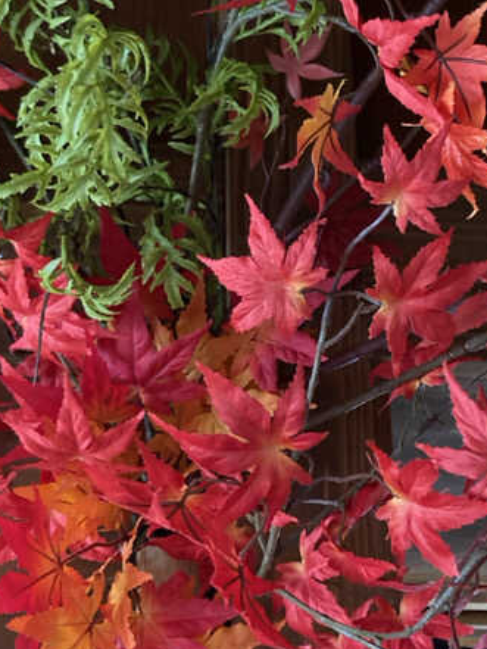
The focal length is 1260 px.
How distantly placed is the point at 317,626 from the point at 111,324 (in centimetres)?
30

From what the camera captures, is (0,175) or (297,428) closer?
(297,428)

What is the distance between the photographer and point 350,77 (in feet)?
4.39

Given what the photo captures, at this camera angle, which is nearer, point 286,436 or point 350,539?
point 286,436

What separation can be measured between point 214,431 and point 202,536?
92 mm

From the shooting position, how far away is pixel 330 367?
90 cm

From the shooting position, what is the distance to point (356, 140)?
4.46ft

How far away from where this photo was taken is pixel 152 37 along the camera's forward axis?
0.98m

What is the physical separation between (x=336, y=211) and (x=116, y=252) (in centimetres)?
19

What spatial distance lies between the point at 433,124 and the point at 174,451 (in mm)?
338

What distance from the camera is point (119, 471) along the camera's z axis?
0.82m

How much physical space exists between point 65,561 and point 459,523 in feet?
0.83

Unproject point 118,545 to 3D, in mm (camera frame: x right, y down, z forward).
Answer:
(-87, 154, 889)

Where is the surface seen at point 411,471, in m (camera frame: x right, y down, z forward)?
(0.11, 0.09, 0.81)

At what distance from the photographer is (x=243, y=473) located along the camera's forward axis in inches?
32.2

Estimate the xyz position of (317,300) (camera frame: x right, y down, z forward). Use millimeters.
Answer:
(50, -16, 854)

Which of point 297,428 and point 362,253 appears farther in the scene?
point 362,253

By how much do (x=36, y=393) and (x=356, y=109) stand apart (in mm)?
292

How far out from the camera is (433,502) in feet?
2.66

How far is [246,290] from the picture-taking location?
0.81 m

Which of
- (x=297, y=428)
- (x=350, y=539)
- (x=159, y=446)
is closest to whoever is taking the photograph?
(x=297, y=428)

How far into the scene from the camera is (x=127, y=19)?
4.60 ft

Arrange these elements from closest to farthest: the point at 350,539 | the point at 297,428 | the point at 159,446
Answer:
the point at 297,428
the point at 159,446
the point at 350,539
